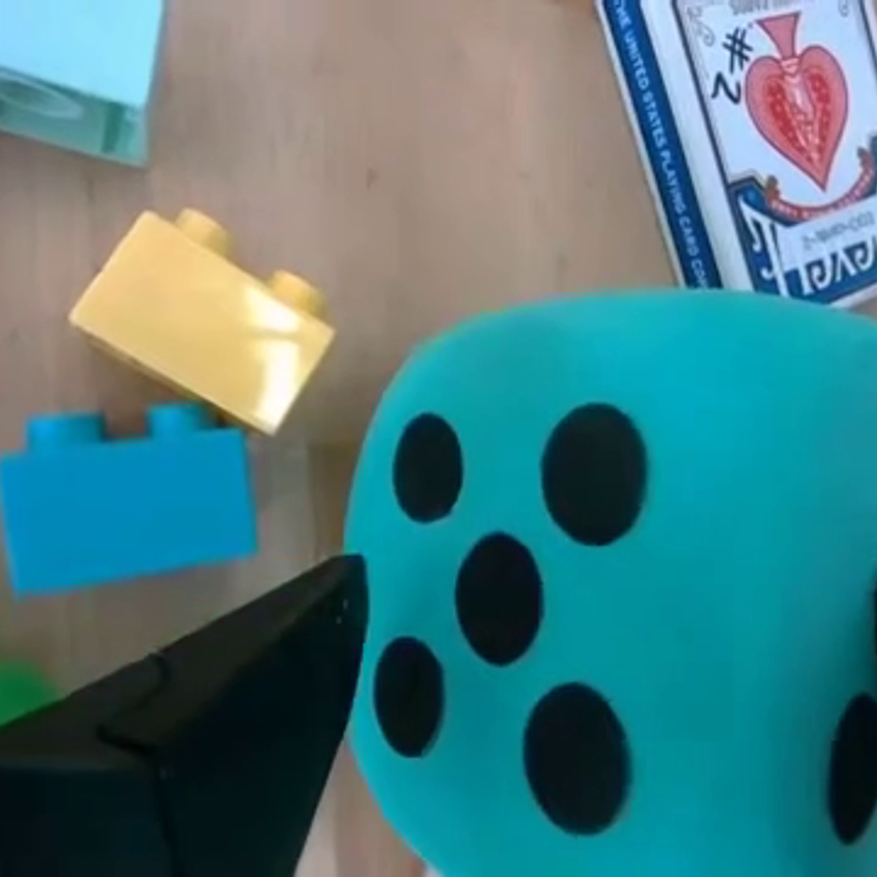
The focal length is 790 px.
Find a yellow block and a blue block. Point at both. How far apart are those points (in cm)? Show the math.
Yellow block: pixel (227, 332), depth ≈ 11.6 cm
Blue block: pixel (130, 507), depth ≈ 11.2 cm
Difference across the image ≈ 2.8 cm
Depth difference = 11.6 − 11.2 = 0.4 cm
Straight-line distance = √(difference across the image² + depth difference²) = √(2.8² + 0.4²) = 2.8 cm
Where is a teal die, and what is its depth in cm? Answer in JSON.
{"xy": [661, 461], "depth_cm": 8.8}
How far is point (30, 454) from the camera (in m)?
0.107
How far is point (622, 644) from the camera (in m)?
0.087
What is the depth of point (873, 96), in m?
0.186
